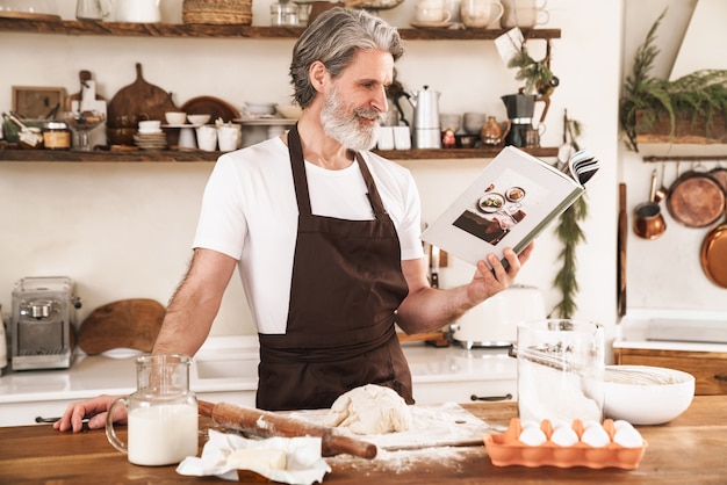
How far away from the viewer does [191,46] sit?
4051 mm

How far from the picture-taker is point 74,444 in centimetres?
191

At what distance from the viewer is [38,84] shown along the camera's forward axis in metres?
3.94

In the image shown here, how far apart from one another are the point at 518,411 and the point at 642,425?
31 cm

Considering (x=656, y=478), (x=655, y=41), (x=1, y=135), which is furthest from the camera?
(x=655, y=41)

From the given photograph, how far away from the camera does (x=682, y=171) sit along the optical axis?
4.61 metres

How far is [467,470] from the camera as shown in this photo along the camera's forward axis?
1754 millimetres

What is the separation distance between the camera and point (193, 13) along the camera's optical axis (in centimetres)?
381

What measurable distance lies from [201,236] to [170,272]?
1.57 m

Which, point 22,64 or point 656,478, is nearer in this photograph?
point 656,478

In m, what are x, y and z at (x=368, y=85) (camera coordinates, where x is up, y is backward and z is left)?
(0.46, -2.76, -0.02)

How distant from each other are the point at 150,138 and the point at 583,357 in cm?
245

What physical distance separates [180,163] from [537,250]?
165cm

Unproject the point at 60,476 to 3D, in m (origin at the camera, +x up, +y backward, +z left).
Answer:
(-0.43, -1.72, 0.55)

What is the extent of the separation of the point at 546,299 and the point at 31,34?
252cm

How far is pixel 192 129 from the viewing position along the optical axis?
3.92m

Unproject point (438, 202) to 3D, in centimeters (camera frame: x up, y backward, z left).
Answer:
(18, -428, -34)

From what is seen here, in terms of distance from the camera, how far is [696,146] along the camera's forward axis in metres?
4.55

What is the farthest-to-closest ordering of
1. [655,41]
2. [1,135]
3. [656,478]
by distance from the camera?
[655,41]
[1,135]
[656,478]

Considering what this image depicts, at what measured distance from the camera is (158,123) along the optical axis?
384 centimetres

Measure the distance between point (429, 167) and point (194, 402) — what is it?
2.63 metres

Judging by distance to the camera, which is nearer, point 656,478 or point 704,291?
point 656,478
